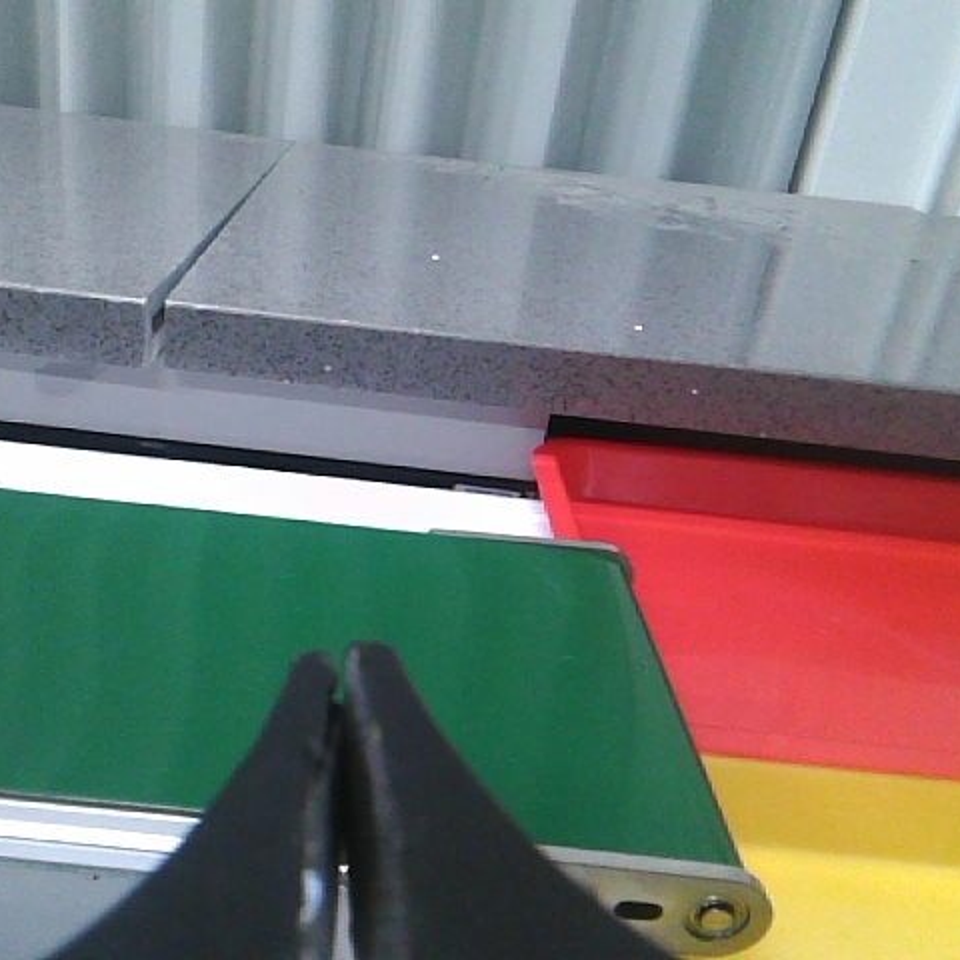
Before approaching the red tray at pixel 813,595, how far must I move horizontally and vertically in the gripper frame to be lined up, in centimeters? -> 23.1 cm to the right, then 16.6 cm down
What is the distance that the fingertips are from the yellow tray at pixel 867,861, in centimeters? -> 30.3 cm
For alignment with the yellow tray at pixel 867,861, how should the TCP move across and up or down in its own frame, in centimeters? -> 17.6 cm to the right, then 17.7 cm down
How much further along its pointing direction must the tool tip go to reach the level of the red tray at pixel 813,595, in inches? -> 13.5 in
